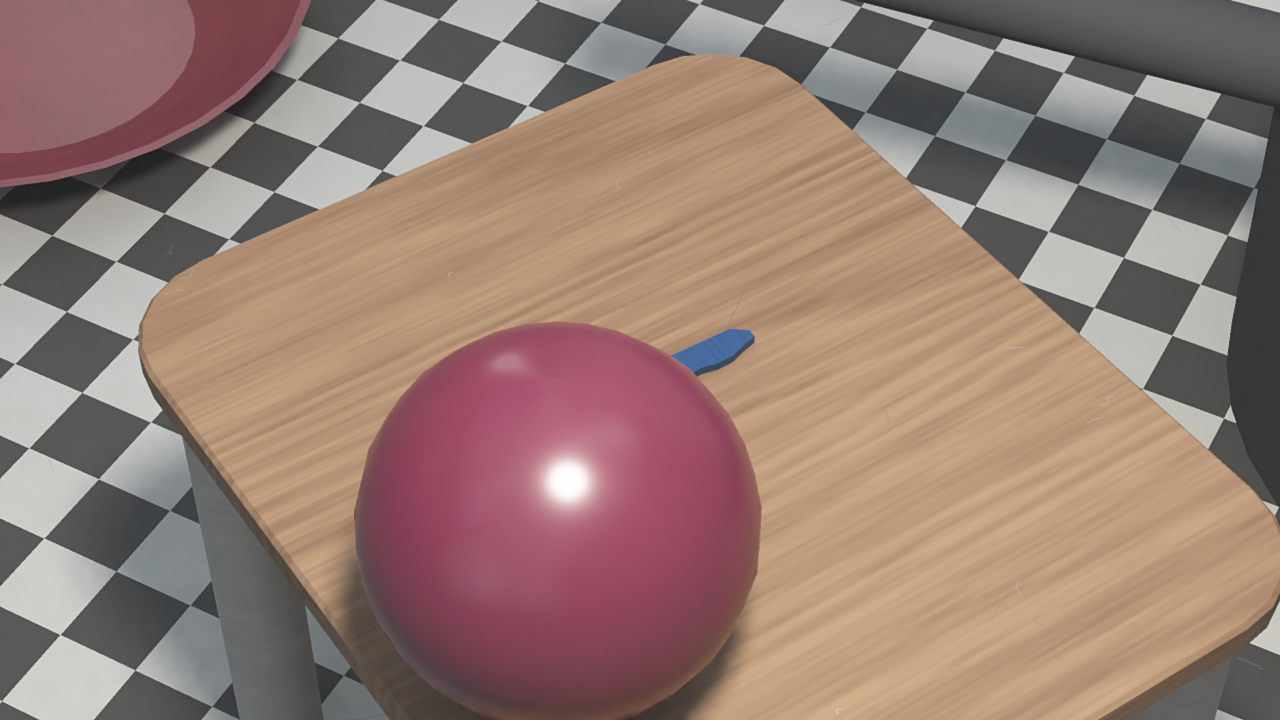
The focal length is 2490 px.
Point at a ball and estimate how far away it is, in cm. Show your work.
Pixel: (557, 524)
Endpoints: (354, 520), (760, 520)
Size in the image = 760 - 354 = 406 px
Physical size ~ 6.5 cm
Distance = focal length * physical size / size in the image = 2490 * 6.5 / 406 = 39.9 cm
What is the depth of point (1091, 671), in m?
0.429
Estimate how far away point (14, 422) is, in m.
0.658
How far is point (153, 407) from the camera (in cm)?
66.1
